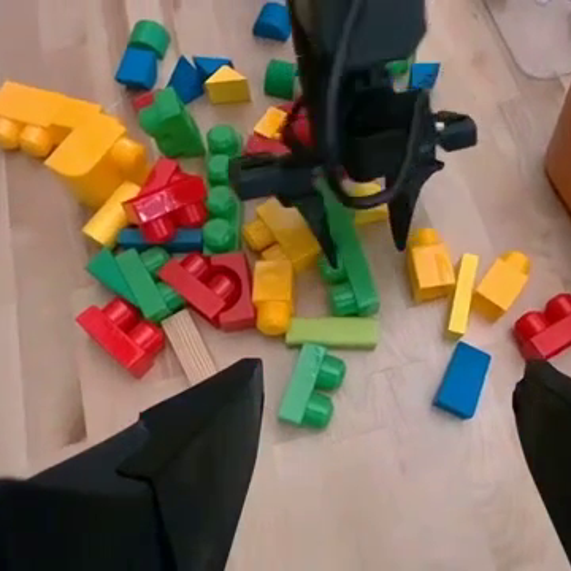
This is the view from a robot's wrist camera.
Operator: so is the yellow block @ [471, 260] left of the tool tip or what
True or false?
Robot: False.
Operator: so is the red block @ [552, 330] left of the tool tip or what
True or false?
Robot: False.
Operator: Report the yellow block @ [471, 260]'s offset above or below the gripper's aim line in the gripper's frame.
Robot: Down: 7.7 cm.
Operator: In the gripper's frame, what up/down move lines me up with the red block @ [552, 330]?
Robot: Down: 12.2 cm.
